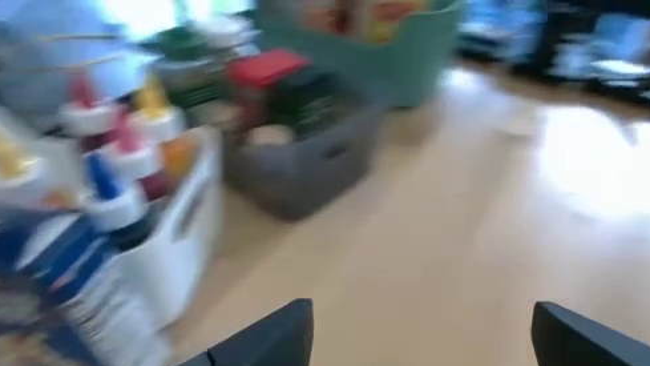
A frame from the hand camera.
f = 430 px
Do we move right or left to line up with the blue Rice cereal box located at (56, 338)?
left
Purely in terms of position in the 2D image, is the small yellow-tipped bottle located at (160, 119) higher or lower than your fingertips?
higher
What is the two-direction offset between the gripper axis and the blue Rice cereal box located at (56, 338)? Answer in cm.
16.3 cm to the left, 5.5 cm down
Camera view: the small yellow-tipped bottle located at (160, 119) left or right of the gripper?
left
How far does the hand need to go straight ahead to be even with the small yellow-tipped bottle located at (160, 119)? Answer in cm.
about 20.3 cm
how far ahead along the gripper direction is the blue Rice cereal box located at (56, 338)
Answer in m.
about 0.076 m
